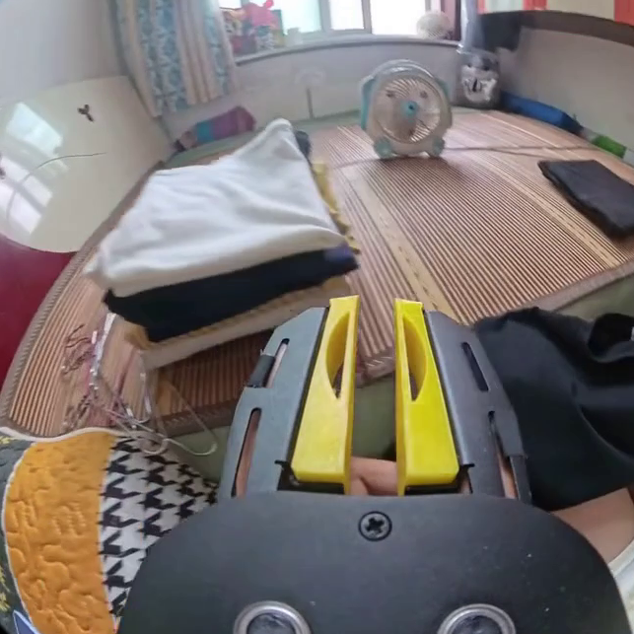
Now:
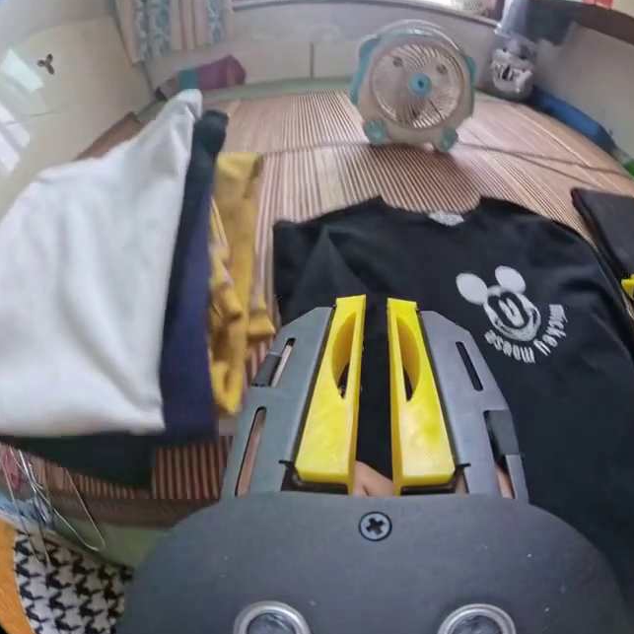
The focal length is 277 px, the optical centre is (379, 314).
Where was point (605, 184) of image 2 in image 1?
[570, 157]
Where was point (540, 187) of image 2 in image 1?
[515, 168]
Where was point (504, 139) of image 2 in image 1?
[481, 140]
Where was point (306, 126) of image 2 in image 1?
[326, 152]
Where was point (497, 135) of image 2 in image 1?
[475, 138]
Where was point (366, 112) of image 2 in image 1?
[374, 135]
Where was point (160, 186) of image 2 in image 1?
[290, 165]
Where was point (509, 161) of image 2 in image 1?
[488, 154]
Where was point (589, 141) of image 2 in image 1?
[556, 128]
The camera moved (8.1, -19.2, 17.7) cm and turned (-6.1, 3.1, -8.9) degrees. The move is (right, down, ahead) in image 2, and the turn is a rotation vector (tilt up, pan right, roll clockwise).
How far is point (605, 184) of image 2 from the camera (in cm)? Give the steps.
Same point in image 1: (570, 157)
Lens distortion: too large to triangulate
Estimated depth ~ 84.3 cm
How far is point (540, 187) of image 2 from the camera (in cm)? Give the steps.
Same point in image 1: (515, 168)
Lens distortion: too large to triangulate
Estimated depth ~ 70.1 cm
